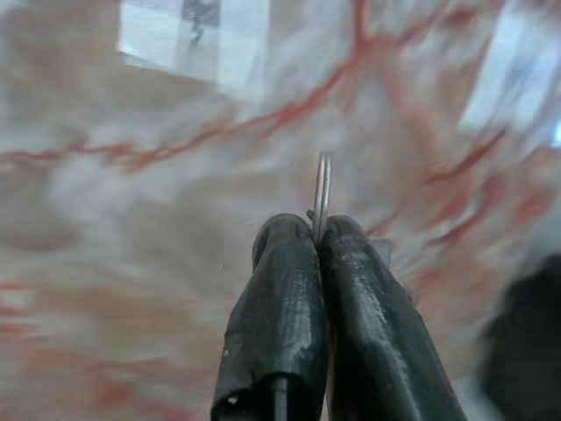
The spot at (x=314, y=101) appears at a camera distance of 277 millimetres.
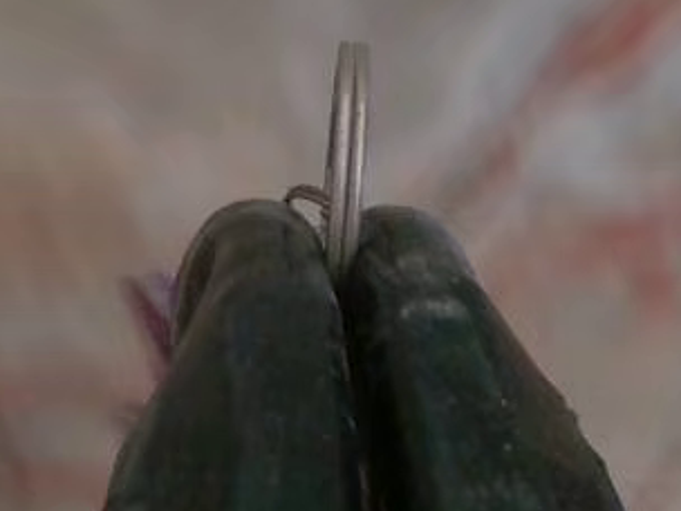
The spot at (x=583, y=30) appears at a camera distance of 243 millimetres.
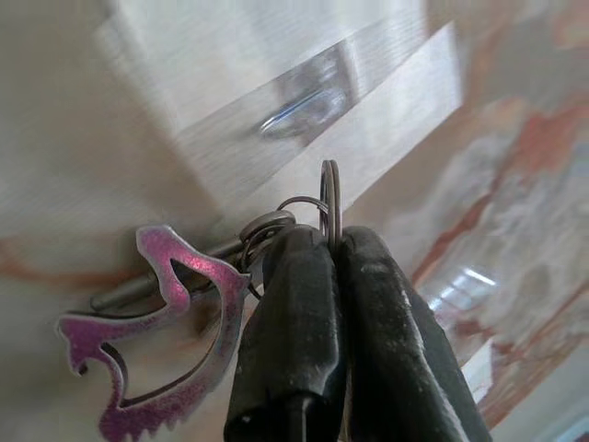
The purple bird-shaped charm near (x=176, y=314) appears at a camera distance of 105 millimetres.
